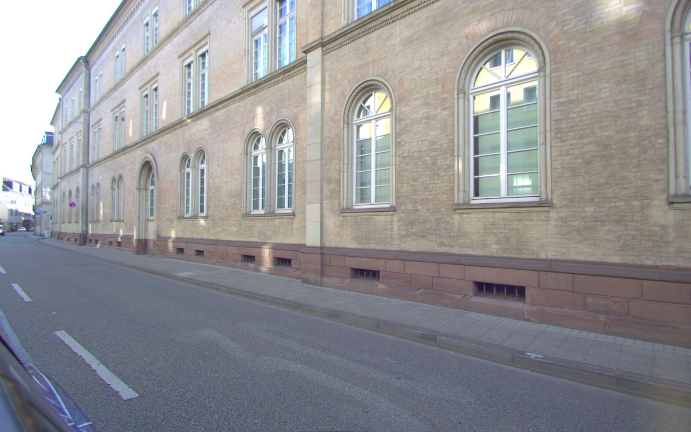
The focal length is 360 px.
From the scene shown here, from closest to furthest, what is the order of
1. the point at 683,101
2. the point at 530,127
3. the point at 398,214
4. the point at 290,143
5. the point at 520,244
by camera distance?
the point at 683,101 → the point at 520,244 → the point at 530,127 → the point at 398,214 → the point at 290,143

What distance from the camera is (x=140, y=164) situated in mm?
19129

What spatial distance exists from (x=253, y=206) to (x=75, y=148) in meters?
26.5

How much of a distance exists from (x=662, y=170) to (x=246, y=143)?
1051 cm

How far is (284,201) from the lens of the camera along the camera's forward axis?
10.9 meters

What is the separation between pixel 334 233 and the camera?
8.57 m

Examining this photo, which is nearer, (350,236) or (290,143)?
(350,236)

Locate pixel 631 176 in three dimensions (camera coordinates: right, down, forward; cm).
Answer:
(390, -50, 481)

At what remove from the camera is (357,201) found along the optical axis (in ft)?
27.8

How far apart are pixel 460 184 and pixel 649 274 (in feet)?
9.39

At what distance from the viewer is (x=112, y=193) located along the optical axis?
23.2m

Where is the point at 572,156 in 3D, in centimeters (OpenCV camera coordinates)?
(339, -83, 523)

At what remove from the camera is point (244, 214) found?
11.9 metres

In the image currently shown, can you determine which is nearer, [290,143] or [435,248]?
[435,248]

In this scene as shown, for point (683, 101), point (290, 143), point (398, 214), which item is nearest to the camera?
point (683, 101)

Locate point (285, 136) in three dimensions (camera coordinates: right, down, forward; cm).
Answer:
(-163, -227, 1076)

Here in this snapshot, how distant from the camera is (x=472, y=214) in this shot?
6.25 meters

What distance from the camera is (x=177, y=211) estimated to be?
51.7ft

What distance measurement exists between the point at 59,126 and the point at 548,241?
48.9m

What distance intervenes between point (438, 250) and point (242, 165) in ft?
25.4

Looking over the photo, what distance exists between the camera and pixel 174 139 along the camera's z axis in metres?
16.2

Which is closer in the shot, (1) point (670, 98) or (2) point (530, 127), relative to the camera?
(1) point (670, 98)

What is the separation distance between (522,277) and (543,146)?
204 centimetres
